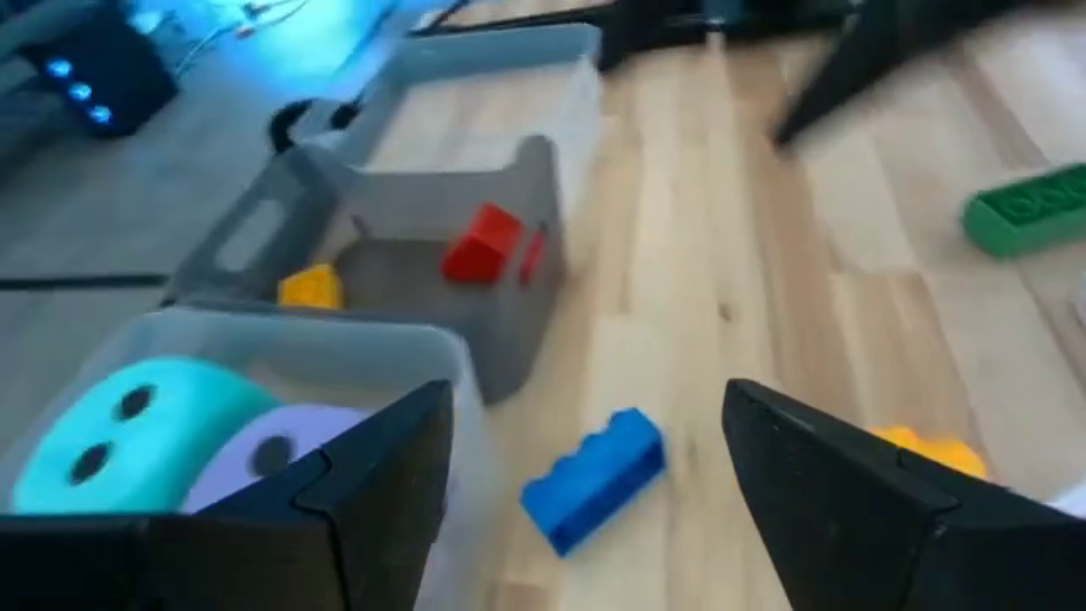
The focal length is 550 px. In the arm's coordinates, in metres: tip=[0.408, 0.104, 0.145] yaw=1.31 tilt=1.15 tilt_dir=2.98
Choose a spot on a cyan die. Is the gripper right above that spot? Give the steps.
Cyan die: at (124, 431)
Going straight down, the gripper lands: below the picture
Offset right in the picture ~ -0.199 m
Offset up in the picture ~ 0.059 m
Picture right, in the arm's axes = (cos(yaw), sin(yaw)) = (cos(1.31), sin(1.31)) = (0.258, 0.966)
Picture up, in the arm's axes = (-sin(yaw), cos(yaw)) = (-0.966, 0.258)
Move = offset right * picture right + offset up * picture up = -0.199 * (0.258, 0.966) + 0.059 * (-0.966, 0.258) = (-0.108, -0.177) m
Goal = tip + move = (0.408, 0.104) + (-0.108, -0.177) = (0.300, -0.073) m
Distance to move = sqrt((-0.108)**2 + (-0.177)**2) = 0.207 m
Lined up (within 0.02 m)? 0.207 >= 0.02, so no
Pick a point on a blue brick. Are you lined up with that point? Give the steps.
Blue brick: at (593, 481)
Going straight down, the gripper lands: below the picture
Offset right in the picture ~ -0.019 m
Offset up in the picture ~ 0.047 m
Picture right, in the arm's axes = (cos(yaw), sin(yaw)) = (cos(1.31), sin(1.31)) = (0.258, 0.966)
Picture up, in the arm's axes = (-sin(yaw), cos(yaw)) = (-0.966, 0.258)
Move = offset right * picture right + offset up * picture up = -0.019 * (0.258, 0.966) + 0.047 * (-0.966, 0.258) = (-0.050, -0.006) m
Goal = tip + move = (0.408, 0.104) + (-0.050, -0.006) = (0.358, 0.098) m
Distance to move = sqrt((-0.050)**2 + (-0.006)**2) = 0.050 m
Lined up (within 0.02 m)? 0.050 >= 0.02, so no
